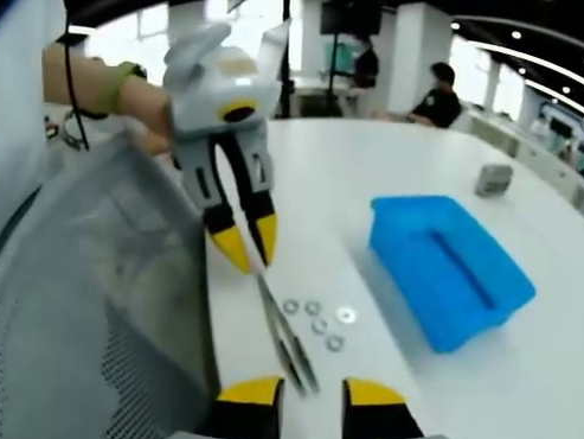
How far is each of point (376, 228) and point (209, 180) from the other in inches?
6.82

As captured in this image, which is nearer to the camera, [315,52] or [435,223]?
[435,223]

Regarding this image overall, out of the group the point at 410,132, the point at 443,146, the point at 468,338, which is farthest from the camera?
the point at 410,132

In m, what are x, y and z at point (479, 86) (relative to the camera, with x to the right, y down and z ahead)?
(3.765, -3.017, 3.624)

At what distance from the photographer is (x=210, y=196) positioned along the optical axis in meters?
0.195

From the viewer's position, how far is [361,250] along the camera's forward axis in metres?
0.269

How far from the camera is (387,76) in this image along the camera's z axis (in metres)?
3.492

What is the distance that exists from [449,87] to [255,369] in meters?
2.224

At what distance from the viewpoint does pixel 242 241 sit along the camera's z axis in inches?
8.33

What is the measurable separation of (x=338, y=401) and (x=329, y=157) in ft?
1.446

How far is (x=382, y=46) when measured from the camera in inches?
127.42

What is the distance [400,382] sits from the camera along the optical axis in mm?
147

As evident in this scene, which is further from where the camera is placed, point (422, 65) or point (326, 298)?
point (422, 65)

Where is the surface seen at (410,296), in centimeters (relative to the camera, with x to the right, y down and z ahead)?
(10.8, 6.7, 20.2)

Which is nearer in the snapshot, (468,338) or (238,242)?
(468,338)

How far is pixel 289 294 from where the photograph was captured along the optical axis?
0.220 meters

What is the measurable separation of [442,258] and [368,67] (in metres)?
2.409

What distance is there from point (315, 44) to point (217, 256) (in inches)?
165.38

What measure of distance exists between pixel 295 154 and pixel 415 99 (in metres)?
3.490

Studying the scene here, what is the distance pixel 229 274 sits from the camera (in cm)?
24.0

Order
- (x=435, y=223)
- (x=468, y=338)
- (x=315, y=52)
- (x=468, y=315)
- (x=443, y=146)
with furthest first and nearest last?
(x=315, y=52) > (x=443, y=146) > (x=435, y=223) > (x=468, y=315) > (x=468, y=338)

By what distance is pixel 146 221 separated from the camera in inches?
8.84

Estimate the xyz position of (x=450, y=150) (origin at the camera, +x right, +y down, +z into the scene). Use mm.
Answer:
(479, -233, 644)
